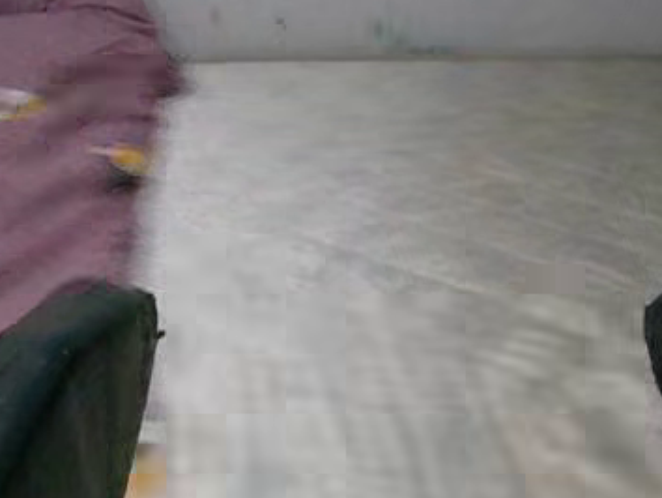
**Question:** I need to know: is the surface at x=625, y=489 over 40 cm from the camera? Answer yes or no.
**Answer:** yes

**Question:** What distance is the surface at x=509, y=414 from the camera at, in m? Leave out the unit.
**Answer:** 0.627

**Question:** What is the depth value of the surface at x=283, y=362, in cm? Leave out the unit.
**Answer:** 67.4

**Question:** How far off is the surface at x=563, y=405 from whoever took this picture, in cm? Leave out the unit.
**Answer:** 63.8

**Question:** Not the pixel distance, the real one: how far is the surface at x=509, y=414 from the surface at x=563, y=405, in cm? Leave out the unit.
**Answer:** 5.0

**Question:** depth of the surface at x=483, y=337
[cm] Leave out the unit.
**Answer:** 71.1

